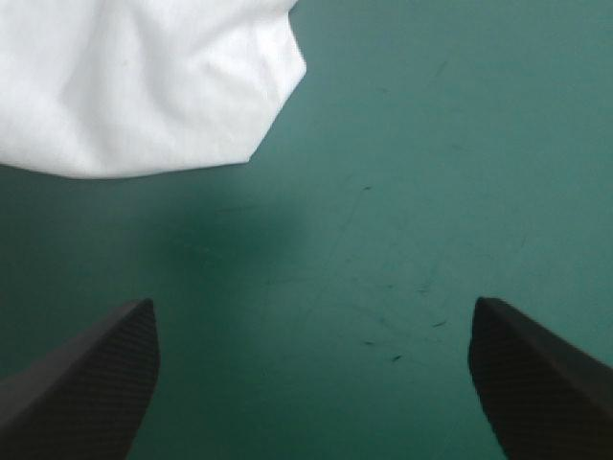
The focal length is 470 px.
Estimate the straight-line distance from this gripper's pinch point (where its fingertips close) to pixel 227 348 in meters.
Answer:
0.142

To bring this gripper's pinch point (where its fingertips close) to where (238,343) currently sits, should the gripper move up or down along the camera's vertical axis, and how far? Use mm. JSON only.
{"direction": "down", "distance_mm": 40}

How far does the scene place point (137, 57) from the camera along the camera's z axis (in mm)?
231

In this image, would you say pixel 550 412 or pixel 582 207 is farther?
pixel 582 207

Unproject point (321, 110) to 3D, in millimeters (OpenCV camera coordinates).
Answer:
(9, -53, 259)

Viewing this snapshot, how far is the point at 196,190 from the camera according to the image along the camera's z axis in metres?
0.246

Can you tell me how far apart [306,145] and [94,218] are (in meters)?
0.115

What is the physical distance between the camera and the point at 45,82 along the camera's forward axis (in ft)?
0.721

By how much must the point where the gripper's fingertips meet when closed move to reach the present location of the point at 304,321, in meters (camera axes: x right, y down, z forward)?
(-0.002, 0.030, 0.138)

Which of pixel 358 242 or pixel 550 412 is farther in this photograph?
pixel 358 242

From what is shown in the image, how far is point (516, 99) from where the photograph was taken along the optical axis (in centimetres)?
28.4

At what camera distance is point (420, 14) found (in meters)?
0.270

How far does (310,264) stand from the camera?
260 mm

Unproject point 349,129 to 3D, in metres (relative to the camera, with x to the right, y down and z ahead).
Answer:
(0.024, -0.043, 0.263)

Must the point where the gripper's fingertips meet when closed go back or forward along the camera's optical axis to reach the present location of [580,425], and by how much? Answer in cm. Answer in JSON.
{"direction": "back", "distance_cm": 4.6}

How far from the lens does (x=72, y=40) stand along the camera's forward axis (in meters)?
0.225

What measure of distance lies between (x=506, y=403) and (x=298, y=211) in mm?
167

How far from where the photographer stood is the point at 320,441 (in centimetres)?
26.4

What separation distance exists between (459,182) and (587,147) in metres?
0.090

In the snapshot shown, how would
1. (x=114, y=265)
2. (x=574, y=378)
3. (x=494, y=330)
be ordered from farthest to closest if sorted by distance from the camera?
(x=114, y=265) > (x=494, y=330) > (x=574, y=378)

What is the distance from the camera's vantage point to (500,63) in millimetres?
282

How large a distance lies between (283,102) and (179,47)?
0.189ft

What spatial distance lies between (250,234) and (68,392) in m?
0.172

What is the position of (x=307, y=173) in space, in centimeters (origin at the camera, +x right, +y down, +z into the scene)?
(0.1, -1.9, 25.9)

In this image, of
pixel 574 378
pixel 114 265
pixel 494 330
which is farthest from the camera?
pixel 114 265

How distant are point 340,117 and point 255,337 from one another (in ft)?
0.422
